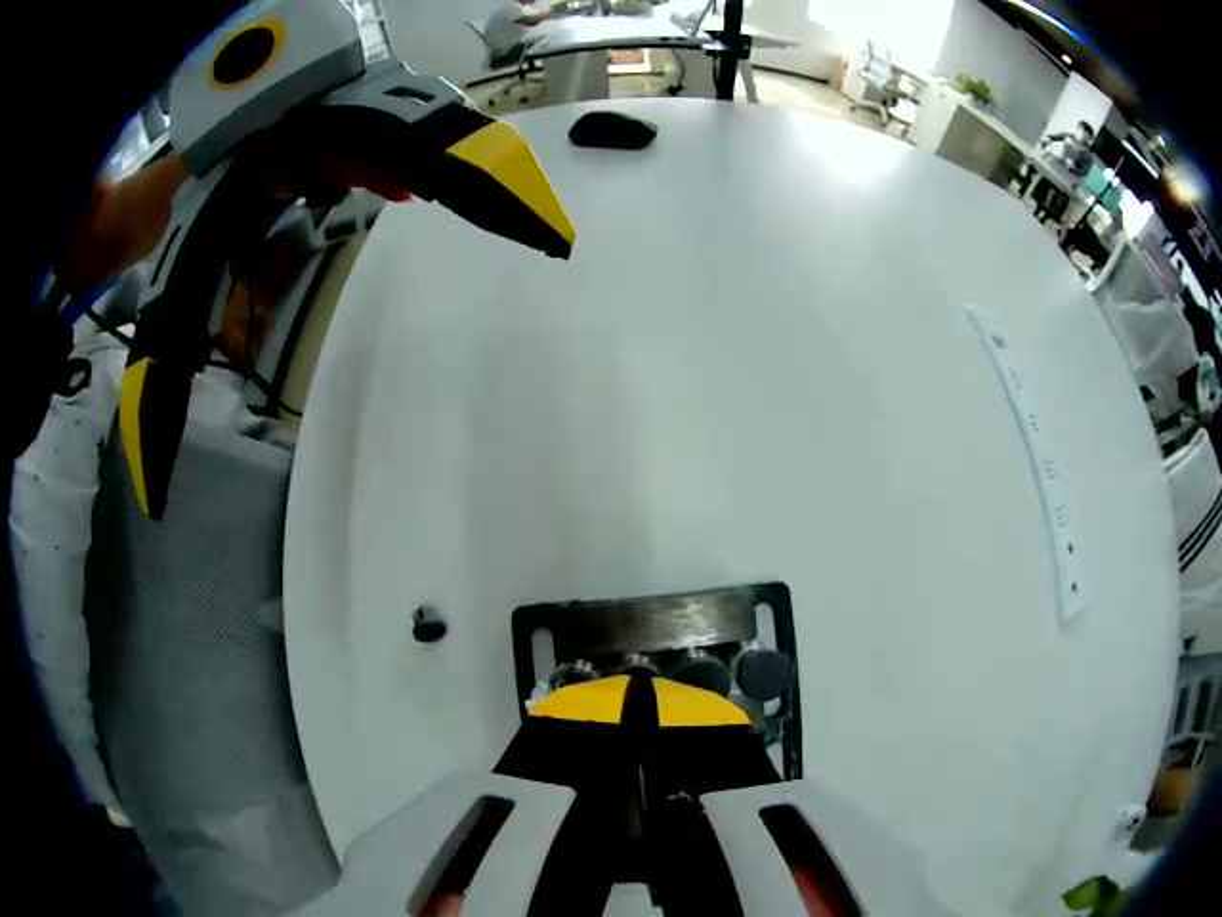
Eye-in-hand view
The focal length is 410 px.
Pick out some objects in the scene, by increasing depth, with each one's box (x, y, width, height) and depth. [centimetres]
dark metal cylinder: [735, 646, 59, 55], 12.1 cm
dark metal cylinder: [668, 650, 63, 45], 12.4 cm
white office desk: [284, 99, 894, 816], 23.1 cm

